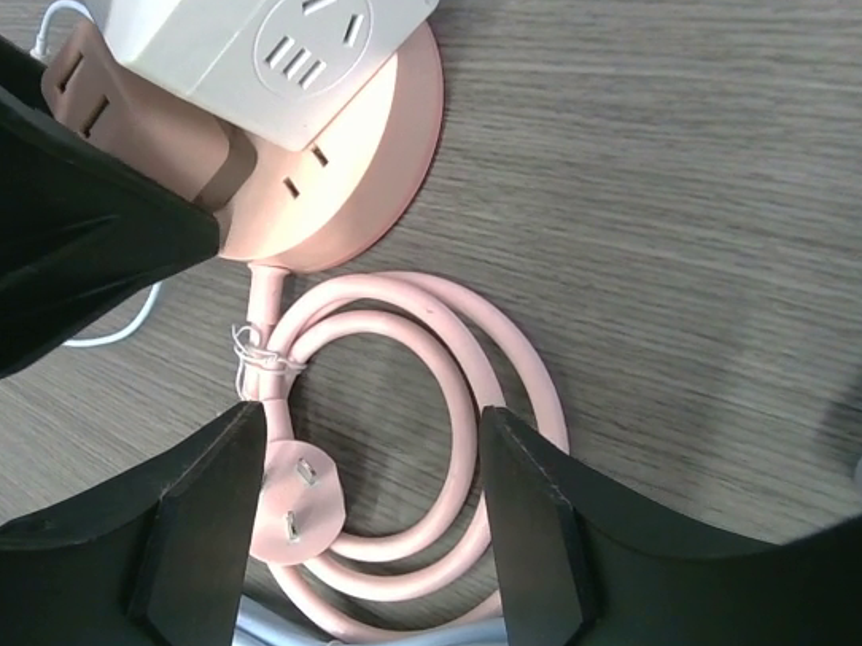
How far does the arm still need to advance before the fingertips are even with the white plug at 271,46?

approx. 5.7 cm

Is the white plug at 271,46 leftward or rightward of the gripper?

left

